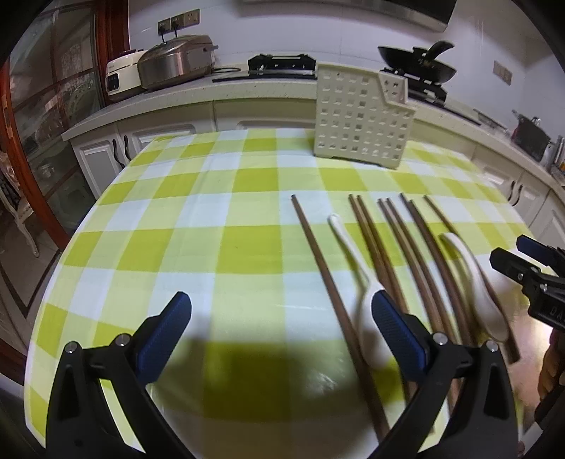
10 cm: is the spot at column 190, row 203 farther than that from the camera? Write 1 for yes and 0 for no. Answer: 1
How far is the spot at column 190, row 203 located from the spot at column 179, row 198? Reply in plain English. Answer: That's roughly 2.3 cm.
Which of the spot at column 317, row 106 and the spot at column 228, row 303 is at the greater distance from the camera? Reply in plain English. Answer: That's the spot at column 317, row 106.
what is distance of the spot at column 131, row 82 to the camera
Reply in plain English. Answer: The camera is 61.0 cm from the spot at column 131, row 82.
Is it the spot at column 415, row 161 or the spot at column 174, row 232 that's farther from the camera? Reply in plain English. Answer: The spot at column 415, row 161 is farther.
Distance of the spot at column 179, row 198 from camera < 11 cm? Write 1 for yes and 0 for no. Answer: 0
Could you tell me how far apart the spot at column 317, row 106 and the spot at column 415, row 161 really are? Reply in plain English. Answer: About 22.3 cm apart.
